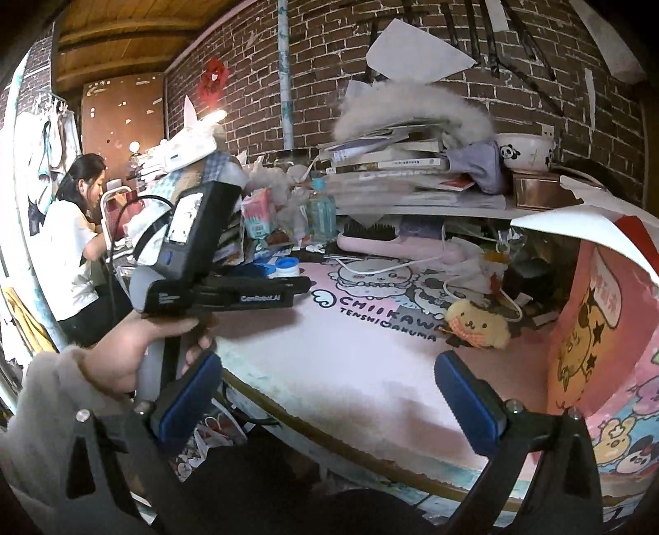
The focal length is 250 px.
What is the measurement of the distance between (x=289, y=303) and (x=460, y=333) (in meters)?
0.156

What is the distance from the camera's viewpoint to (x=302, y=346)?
22.4 cm

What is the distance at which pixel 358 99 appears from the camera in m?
0.505

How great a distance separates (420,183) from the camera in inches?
14.08

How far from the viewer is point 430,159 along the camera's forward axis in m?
0.353

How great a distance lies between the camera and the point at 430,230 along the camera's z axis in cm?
36.7

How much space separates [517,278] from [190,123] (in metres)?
1.641

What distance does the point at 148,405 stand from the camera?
0.208 ft

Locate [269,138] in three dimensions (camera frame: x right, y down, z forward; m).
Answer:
(-0.237, -0.566, 0.880)

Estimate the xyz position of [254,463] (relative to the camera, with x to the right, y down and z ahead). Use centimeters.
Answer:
(-9.5, 23.5, 24.8)

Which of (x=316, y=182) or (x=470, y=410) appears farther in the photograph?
(x=316, y=182)

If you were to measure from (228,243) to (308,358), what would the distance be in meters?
0.325

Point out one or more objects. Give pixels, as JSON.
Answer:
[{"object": "pink cartoon-printed box", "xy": [610, 342]}]

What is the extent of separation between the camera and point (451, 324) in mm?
209

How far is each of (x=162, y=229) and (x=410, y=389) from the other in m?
0.414

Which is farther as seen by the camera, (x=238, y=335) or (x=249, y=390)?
(x=238, y=335)

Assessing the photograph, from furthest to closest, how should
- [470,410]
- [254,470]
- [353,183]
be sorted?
1. [353,183]
2. [254,470]
3. [470,410]

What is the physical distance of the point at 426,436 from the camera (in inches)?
5.28
